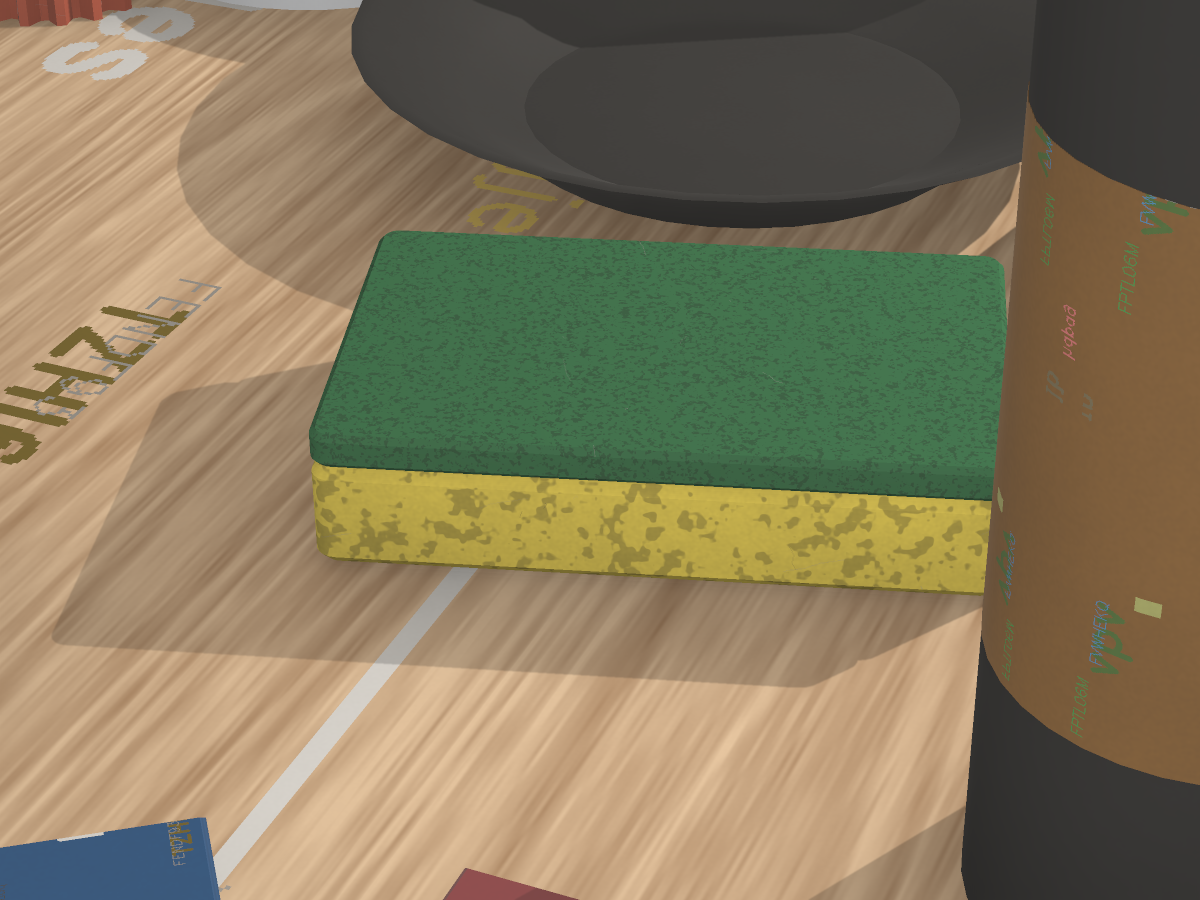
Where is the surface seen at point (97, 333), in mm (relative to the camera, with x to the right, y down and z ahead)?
(-93, -22, 496)

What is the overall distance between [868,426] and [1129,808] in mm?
107

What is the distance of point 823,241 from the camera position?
0.526m

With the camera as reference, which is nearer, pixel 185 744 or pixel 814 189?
pixel 185 744

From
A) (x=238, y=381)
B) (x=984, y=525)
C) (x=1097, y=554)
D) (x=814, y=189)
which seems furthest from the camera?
(x=814, y=189)

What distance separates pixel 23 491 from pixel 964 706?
162mm

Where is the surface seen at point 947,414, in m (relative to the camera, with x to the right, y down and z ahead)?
(0.055, -0.006, 0.423)

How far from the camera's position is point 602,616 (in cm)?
41.9

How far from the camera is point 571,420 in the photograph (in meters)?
0.422

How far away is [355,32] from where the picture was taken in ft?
1.831

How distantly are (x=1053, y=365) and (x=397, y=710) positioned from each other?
132 mm

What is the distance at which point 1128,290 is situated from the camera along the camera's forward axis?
294 mm

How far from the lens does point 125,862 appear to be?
326 mm

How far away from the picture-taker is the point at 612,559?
0.424 m

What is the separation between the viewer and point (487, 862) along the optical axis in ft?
1.213

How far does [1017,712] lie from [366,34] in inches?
10.69

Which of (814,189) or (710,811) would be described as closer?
(710,811)
